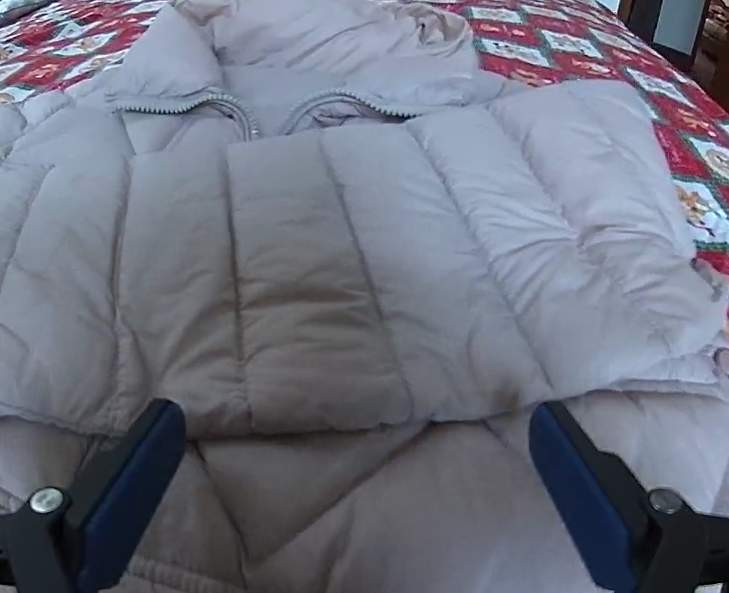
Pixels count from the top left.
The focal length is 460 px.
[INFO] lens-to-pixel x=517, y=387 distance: 13.1 cm
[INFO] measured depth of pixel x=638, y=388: 13.5 cm
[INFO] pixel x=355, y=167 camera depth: 19.6 cm
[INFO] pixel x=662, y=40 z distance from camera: 281.8 cm
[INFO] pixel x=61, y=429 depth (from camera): 11.2 cm
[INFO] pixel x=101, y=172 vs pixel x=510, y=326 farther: pixel x=101, y=172
